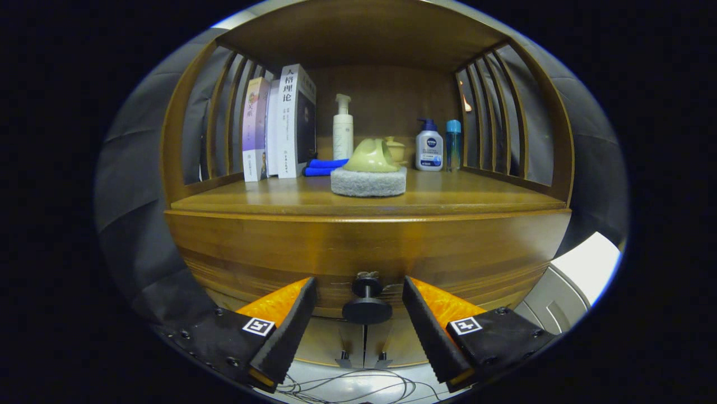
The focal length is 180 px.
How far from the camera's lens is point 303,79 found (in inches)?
10.40

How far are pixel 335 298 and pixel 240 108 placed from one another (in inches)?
16.02

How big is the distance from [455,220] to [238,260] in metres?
0.196

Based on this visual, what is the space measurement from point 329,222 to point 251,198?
0.307 feet

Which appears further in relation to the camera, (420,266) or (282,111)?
(282,111)

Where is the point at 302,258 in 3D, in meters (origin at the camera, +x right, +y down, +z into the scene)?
(-0.048, 0.045, 0.137)

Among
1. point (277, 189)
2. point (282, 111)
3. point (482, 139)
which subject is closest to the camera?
point (277, 189)

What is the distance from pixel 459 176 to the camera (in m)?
0.306

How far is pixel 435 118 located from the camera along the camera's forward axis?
410 millimetres

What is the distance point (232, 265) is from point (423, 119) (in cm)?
44.9

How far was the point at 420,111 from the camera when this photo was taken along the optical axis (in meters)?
0.405

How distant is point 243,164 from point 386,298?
0.316 metres

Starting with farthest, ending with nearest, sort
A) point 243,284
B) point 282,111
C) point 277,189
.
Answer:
point 282,111, point 277,189, point 243,284

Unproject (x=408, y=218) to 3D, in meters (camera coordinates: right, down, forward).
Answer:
(0.032, 0.007, 0.128)

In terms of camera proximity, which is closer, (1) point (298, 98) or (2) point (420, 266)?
(2) point (420, 266)

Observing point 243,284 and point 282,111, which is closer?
point 243,284

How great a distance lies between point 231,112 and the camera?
9.12 inches

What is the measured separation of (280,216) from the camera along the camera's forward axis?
13.3 cm

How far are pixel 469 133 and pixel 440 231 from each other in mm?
426

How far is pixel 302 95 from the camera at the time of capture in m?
0.277

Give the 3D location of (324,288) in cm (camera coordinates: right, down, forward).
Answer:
(-3.3, 7.9, 14.5)

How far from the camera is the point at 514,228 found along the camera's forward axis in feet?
0.414

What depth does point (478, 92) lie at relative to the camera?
0.922 feet
